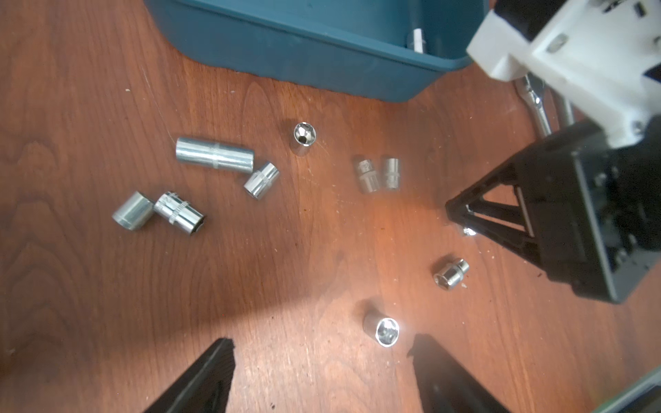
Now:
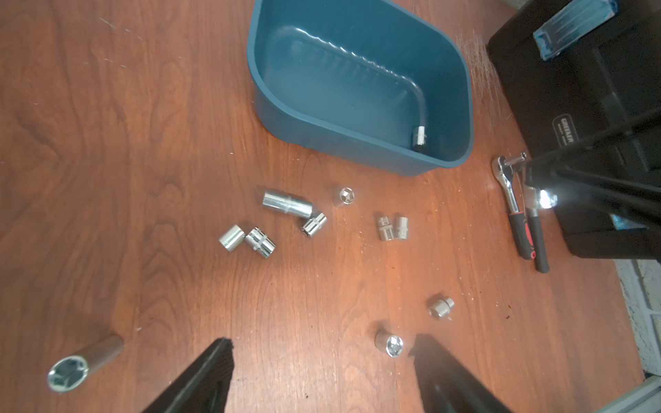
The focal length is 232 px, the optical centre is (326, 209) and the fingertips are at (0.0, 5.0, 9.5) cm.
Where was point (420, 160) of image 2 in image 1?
[410, 62]
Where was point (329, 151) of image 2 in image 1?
[273, 72]
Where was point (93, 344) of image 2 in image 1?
out of view
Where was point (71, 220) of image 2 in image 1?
out of view
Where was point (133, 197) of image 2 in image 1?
out of view
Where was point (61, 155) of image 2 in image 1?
out of view
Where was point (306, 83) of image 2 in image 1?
out of view
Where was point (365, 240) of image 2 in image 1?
[341, 196]
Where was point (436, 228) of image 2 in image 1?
[440, 170]
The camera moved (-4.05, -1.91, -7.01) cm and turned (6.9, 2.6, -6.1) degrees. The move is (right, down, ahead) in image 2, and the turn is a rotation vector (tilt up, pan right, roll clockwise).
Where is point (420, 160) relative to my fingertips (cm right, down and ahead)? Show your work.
In image 1: (410, 62)
Lens distortion: small
Without the rotation = (410, 62) rotated by (-6.9, -2.6, 6.1) degrees = (406, 109)
Disparity in y = 109 - 160 = -51 px
Pixels from centre = 109 - 209 = -100 px
Depth = (focal length * move down - pixels from centre * move ahead) / disparity = (232 * (-1.91) - (-100) * (-7.01)) / (-51) = (-443.12 - 701) / (-51) = -1144.12 / (-51) = 22.4 cm
Right of the camera ~ 9.1 cm
Down from the camera ~ -4.5 cm
From the fingertips = (right, down, depth) - fingertips = (9.1, -4.5, 22.4) - (0.0, 5.0, 9.5) = (9.1, -9.5, 12.9) cm
Between the fingers? no
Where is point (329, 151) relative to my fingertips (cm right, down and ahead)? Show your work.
In image 1: (273, 72)
Lens distortion: small
Without the rotation = (273, 72) rotated by (-6.9, -2.6, 6.1) degrees = (278, 101)
Disparity in x = 278 - 329 = -51 px
Pixels from centre = 278 - 326 = -48 px
Depth = (focal length * move right - pixels from centre * move ahead) / disparity = (232 * (-4.05) - (-48) * (-7.01)) / (-51) = (-939.6 - 336.48) / (-51) = -1276.08 / (-51) = 25.0 cm
Right of the camera ~ 0.3 cm
Down from the camera ~ -5.9 cm
From the fingertips = (right, down, depth) - fingertips = (0.3, -5.9, 25.0) - (0.0, 5.0, 9.5) = (0.3, -10.9, 15.5) cm
Between the fingers? no
